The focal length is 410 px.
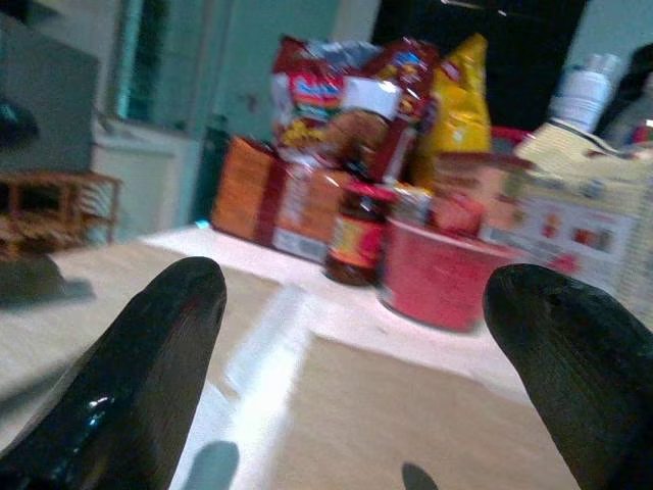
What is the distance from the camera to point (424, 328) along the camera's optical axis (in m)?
0.366

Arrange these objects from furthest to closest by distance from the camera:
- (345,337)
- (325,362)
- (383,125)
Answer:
(383,125) > (345,337) > (325,362)

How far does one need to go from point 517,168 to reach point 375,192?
13.9cm

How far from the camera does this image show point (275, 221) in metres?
0.502

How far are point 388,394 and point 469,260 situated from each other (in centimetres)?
16.1

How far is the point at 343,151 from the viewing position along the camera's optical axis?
484mm

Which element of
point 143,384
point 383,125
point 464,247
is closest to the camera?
point 143,384

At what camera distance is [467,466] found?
186mm

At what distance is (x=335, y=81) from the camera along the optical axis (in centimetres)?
47.2

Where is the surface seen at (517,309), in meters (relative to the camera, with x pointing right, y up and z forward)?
(0.041, -0.015, 0.087)

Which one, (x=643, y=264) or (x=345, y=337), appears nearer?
(x=345, y=337)

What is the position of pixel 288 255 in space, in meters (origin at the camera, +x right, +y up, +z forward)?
(-0.046, -0.021, 0.506)

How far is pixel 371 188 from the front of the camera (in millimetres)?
440

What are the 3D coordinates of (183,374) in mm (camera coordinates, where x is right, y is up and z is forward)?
(-26, -25, 74)

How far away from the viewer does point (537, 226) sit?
16.11 inches

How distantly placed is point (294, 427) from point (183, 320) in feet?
0.443

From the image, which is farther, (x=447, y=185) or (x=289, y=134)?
(x=289, y=134)

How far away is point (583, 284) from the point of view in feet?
0.253

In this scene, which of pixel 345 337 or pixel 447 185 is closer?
pixel 345 337

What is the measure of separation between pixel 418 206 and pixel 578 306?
15.64 inches

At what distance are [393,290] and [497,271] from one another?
0.296 m

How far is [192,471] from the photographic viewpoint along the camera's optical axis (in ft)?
0.487

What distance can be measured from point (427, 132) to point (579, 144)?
16.1cm
